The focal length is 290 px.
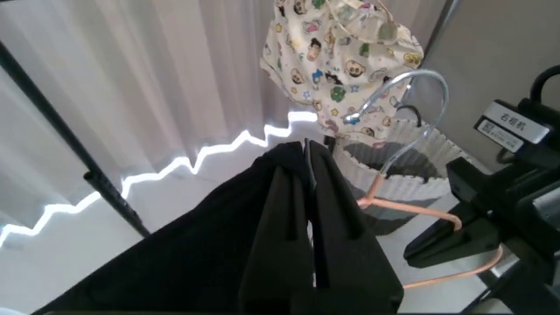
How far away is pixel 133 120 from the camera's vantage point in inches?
48.27

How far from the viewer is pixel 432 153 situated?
117.5 centimetres

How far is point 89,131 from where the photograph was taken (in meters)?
1.163

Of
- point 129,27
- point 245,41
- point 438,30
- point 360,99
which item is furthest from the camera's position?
point 438,30

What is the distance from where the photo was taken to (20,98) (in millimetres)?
929

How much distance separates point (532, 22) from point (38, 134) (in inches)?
78.50

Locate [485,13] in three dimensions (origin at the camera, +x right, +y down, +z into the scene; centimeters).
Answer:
(96.9, -67.8, 131.9)

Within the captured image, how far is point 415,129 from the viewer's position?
3.759 feet

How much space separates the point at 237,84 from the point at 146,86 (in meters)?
0.402

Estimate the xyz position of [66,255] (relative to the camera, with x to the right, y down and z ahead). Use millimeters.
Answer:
(-949, 434, 1258)

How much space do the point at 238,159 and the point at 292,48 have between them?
0.897 meters

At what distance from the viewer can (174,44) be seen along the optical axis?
107.5 cm

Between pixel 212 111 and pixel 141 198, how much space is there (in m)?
0.576

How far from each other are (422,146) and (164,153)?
1214mm

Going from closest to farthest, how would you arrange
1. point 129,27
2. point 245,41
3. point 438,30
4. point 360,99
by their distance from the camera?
point 360,99, point 129,27, point 245,41, point 438,30

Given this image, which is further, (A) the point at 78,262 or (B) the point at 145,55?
(A) the point at 78,262

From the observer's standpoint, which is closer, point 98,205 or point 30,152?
point 30,152

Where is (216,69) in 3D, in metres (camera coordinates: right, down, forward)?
(-0.269, -0.387, 1.241)

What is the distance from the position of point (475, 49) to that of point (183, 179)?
164.1cm

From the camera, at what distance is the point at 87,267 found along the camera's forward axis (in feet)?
4.023

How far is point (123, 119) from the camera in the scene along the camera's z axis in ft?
3.935

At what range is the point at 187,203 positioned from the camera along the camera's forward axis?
1451 mm
